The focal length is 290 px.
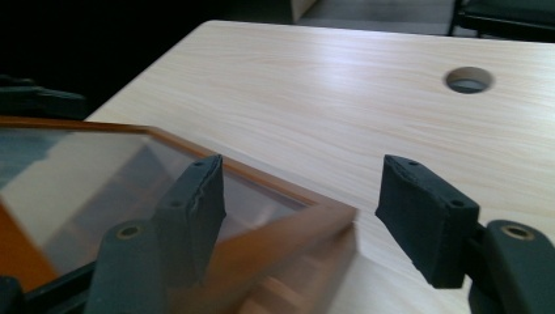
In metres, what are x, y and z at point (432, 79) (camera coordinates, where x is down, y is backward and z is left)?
(-0.095, -0.346, -0.190)

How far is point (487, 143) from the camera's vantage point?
27.4 cm

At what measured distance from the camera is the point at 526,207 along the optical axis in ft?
0.754

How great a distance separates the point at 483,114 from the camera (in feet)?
0.967

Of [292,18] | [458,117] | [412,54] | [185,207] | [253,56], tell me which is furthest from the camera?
[292,18]

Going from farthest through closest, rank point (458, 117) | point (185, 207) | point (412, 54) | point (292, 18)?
1. point (292, 18)
2. point (412, 54)
3. point (458, 117)
4. point (185, 207)

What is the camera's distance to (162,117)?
45.6 cm

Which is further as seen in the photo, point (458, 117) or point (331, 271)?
point (458, 117)

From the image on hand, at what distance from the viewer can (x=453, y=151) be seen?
0.913 ft

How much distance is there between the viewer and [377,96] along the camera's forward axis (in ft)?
1.157

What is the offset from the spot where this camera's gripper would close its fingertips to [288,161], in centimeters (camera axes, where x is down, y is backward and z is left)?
(-0.1, -21.6, -0.4)

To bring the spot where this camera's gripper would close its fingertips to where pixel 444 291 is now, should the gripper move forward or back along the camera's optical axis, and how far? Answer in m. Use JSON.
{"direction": "forward", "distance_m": 0.099}

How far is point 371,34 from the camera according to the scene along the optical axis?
44.0cm

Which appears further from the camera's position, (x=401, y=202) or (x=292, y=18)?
(x=292, y=18)

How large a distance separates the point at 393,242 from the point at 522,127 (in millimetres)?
176

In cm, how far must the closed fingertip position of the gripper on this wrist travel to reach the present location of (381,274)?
16.5

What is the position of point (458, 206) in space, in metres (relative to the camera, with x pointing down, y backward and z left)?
(0.012, -0.070, -0.045)

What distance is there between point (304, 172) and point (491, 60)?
264mm

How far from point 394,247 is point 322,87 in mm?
235

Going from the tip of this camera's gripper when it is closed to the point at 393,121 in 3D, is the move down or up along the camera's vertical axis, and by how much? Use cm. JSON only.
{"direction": "up", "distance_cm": 4.7}

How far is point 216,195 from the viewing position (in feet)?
0.304

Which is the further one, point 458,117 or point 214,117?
point 214,117

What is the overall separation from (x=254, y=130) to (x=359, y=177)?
15.3 centimetres

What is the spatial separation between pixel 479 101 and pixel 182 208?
0.348 metres

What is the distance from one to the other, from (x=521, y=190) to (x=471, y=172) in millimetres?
38

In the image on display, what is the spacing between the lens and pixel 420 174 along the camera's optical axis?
0.279ft

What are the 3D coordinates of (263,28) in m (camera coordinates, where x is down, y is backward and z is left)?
(-0.250, -0.552, 0.026)
